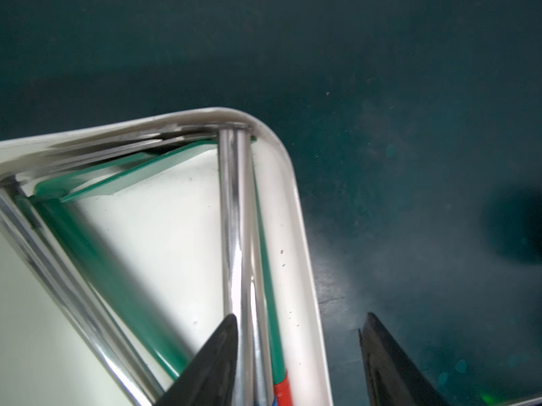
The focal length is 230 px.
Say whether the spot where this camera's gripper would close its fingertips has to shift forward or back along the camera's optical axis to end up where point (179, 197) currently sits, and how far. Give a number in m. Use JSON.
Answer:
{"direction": "forward", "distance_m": 0.144}

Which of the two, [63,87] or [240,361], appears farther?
[63,87]

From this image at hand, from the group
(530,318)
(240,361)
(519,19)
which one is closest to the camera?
(240,361)

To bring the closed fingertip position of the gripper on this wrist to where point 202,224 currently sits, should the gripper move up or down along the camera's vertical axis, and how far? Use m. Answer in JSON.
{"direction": "up", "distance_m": 0.029}

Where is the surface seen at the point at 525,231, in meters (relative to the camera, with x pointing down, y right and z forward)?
(0.033, 0.314, 0.250)

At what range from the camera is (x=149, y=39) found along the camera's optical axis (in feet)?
0.730

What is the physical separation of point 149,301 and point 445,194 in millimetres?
340

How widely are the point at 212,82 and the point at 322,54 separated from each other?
0.370 feet

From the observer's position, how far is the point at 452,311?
0.263 meters

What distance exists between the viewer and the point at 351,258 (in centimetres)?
25.3

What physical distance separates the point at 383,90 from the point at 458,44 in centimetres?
9.5

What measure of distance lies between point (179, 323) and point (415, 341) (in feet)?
0.918

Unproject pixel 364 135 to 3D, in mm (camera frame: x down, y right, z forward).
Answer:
(-67, 101, 235)

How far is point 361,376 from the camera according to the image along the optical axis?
274mm

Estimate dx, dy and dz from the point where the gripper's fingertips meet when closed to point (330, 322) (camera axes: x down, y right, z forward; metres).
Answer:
(0.082, 0.060, 0.168)

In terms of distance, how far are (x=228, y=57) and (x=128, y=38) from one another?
0.091 meters

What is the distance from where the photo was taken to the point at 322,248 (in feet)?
0.826

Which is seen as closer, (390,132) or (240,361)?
(240,361)

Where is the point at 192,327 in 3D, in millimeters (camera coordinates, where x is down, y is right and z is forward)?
(125, -83, 257)

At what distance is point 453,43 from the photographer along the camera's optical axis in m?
0.222

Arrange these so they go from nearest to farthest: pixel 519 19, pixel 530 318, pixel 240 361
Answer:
1. pixel 240 361
2. pixel 519 19
3. pixel 530 318

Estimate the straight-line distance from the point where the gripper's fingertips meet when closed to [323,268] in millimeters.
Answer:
168

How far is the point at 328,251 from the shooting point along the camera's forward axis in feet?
0.827

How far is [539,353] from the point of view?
0.272 metres

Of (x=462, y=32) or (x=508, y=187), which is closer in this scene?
(x=462, y=32)

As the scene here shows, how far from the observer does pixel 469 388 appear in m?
0.278

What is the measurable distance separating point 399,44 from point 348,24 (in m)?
0.057
